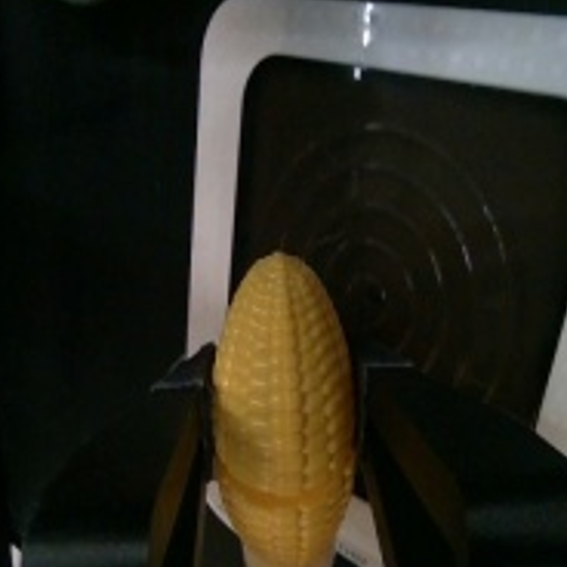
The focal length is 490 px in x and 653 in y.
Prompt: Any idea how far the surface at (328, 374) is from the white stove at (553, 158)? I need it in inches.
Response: about 3.1 inches

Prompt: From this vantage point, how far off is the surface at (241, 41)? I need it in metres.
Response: about 0.179 metres

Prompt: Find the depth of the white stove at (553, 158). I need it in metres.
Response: about 0.136 metres

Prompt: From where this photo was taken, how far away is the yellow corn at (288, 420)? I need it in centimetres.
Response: about 11.0 centimetres

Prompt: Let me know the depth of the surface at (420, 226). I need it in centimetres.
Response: about 15.8 centimetres

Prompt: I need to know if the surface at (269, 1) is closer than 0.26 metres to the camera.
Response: yes

